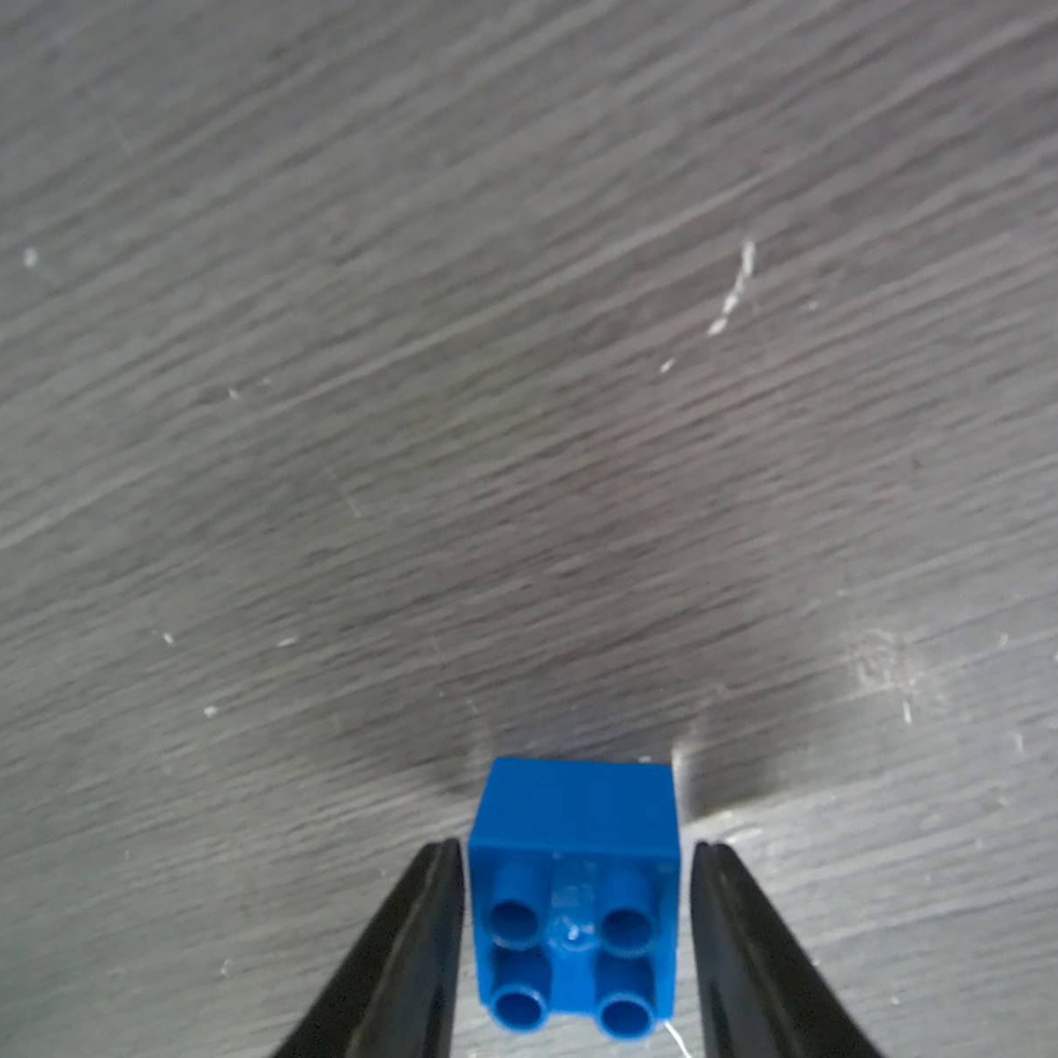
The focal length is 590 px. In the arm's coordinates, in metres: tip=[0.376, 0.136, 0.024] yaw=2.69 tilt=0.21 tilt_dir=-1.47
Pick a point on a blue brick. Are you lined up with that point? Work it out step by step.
Blue brick: at (577, 924)
Going straight down, the gripper lands at: (599, 870)
Offset right in the picture ~ -0.002 m
Offset up in the picture ~ -0.001 m
Picture right, in the arm's axes = (cos(yaw), sin(yaw)) = (cos(2.69), sin(2.69)) = (-0.900, 0.436)
Picture up, in the arm's axes = (-sin(yaw), cos(yaw)) = (-0.436, -0.900)
Move = offset right * picture right + offset up * picture up = -0.002 * (-0.900, 0.436) + (-0.001) * (-0.436, -0.900) = (0.002, 0.000) m
New position = tip + move = (0.376, 0.136) + (0.002, 0.000) = (0.378, 0.136) m
Distance to move = sqrt(0.002**2 + 0.000**2) = 0.002 m
Lined up (within 0.02 m)? 0.002 < 0.02, so yes
